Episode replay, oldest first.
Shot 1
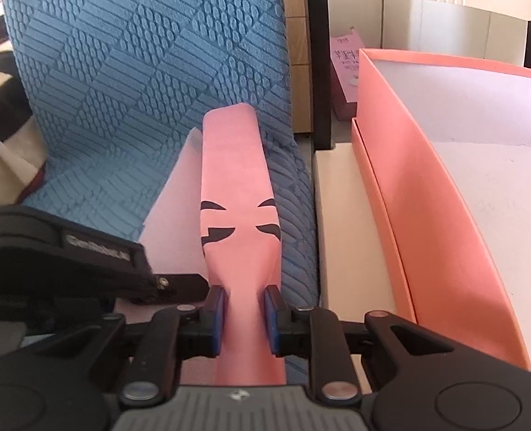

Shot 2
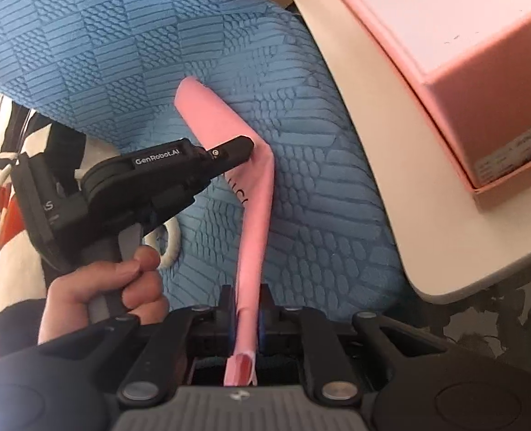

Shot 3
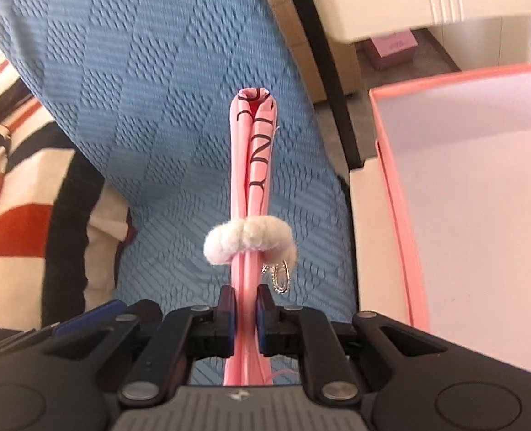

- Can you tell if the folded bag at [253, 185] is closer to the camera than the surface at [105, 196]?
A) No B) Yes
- B
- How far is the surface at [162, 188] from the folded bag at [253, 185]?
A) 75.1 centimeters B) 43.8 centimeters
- B
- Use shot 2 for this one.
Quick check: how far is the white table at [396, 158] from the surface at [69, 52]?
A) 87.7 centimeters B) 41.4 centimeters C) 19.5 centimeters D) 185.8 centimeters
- B
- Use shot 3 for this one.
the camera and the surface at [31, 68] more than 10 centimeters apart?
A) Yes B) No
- A
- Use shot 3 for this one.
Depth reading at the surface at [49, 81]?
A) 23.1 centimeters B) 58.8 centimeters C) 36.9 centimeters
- C
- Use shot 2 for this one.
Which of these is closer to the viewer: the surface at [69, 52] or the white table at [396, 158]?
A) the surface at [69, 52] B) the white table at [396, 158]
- B
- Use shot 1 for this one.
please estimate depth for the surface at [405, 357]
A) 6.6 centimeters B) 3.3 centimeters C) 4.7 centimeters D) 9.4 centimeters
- A
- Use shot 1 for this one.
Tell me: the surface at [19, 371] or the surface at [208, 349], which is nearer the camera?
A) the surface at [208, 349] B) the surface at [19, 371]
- B
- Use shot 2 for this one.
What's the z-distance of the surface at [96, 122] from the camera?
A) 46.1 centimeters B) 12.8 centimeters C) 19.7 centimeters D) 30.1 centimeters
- A
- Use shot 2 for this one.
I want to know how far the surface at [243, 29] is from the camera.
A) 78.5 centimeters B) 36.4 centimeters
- B
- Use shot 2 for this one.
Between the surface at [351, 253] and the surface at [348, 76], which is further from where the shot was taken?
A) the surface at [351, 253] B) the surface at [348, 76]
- B
